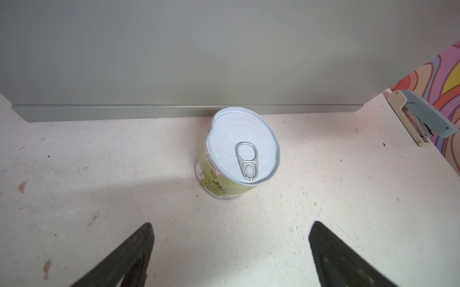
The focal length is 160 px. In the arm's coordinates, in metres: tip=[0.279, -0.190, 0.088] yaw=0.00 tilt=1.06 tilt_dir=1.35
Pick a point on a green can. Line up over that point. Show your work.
Green can: pixel (238, 151)
Where the gripper would land: (201, 239)
Error right in the picture: about 0.015 m
Error up in the picture: about 0.061 m
Picture right, in the arm's axes = (cos(yaw), sin(yaw)) = (cos(0.00), sin(0.00)) = (1.000, 0.000)
Picture up, in the arm's axes = (-sin(yaw), cos(yaw)) = (0.000, 1.000)
Move = error right * picture right + error up * picture up = 0.015 * (1.000, 0.000) + 0.061 * (0.000, 1.000) = (0.015, 0.061) m
New position = tip + move = (0.279, -0.190) + (0.015, 0.061) = (0.294, -0.129) m
Distance to move = sqrt(0.015^2 + 0.061^2) = 0.063 m
Lined up before the move (within 0.02 m)? 0.063 >= 0.02, so no
